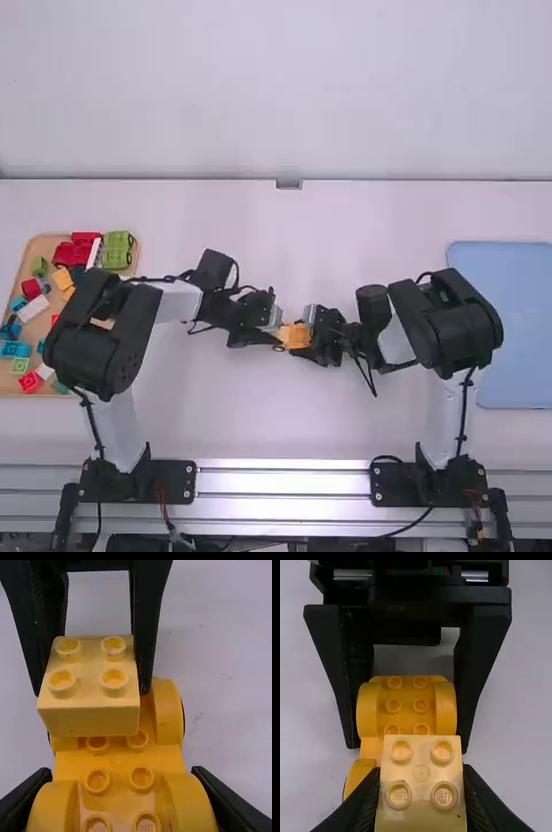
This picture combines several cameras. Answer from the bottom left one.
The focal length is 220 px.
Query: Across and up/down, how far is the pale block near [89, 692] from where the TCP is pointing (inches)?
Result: left: 0.5 inches and up: 1.7 inches
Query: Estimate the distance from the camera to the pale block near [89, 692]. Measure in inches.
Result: 2.9 inches
